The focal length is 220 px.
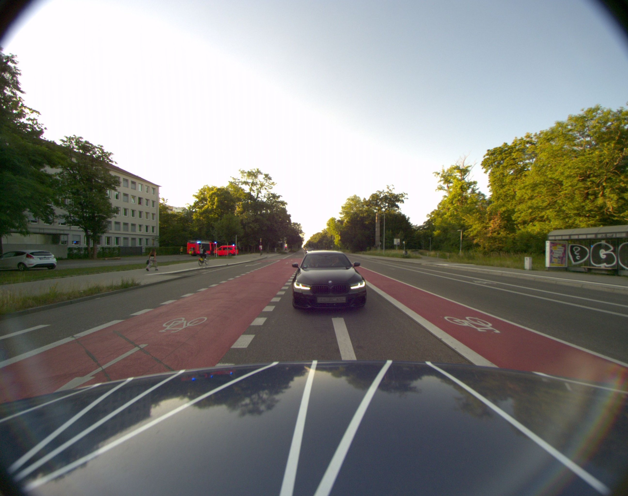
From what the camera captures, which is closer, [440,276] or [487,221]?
[440,276]

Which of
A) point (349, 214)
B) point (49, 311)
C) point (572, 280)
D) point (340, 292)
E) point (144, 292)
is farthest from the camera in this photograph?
point (349, 214)

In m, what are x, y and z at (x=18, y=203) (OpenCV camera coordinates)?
(-17.74, -2.82, 13.17)

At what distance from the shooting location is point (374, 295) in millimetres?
7670

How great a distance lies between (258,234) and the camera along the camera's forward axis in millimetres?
55299

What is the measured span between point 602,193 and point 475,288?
26085 mm

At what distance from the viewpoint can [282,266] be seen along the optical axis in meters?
19.8

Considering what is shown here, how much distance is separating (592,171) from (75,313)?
37.7 meters

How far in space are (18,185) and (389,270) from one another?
79.7 ft

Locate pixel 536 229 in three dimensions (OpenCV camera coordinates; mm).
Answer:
(23689, -2261, 23654)

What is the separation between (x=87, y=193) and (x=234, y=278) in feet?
102

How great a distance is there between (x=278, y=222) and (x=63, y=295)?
49.4m

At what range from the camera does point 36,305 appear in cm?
627

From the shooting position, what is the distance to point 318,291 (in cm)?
495

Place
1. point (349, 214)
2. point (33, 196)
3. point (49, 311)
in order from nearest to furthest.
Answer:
point (49, 311) < point (33, 196) < point (349, 214)

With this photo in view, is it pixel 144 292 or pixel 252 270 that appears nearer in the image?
pixel 144 292

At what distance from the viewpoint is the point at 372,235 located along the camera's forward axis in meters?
64.9

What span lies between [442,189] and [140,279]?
63.8m

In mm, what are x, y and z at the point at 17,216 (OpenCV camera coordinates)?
(-19423, -2196, 14385)

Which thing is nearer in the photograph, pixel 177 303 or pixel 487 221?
pixel 177 303

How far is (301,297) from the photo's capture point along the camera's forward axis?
499 centimetres

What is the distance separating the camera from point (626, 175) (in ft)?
66.3

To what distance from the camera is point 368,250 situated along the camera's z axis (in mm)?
61779
